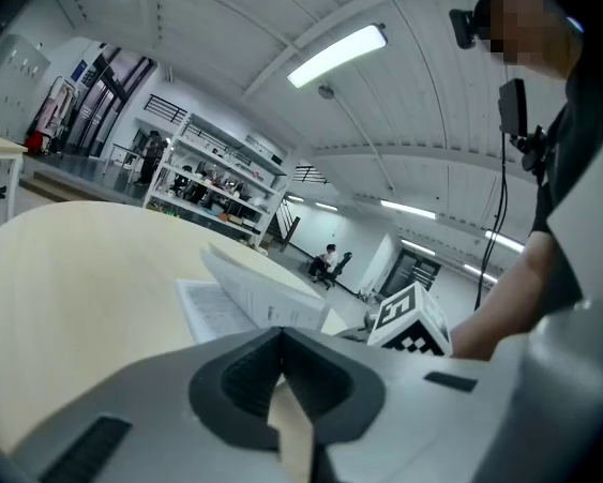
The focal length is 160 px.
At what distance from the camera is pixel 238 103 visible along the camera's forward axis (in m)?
2.399

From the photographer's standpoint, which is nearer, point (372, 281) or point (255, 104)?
point (255, 104)

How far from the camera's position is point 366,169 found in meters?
3.341

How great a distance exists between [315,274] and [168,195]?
12.294 feet

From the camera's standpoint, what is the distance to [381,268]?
18.381 ft

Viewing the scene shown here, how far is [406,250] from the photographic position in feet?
18.939

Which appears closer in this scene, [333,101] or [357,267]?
[333,101]

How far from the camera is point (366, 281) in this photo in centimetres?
528.7

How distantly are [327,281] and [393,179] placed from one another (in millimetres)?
3084

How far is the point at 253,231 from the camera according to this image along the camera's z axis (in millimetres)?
2796

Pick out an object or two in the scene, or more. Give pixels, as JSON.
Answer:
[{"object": "book", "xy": [252, 291]}]

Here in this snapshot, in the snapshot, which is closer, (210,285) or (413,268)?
(210,285)

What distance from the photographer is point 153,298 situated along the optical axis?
203 millimetres

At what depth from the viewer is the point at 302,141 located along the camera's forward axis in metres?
3.294

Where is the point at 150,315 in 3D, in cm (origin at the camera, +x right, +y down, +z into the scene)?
(-22.4, 11.0, 16.8)

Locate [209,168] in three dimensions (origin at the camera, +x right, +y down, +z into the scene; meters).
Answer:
(-1.764, -1.452, 2.722)

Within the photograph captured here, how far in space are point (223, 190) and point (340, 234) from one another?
4.455 meters

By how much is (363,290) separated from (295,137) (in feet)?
16.381
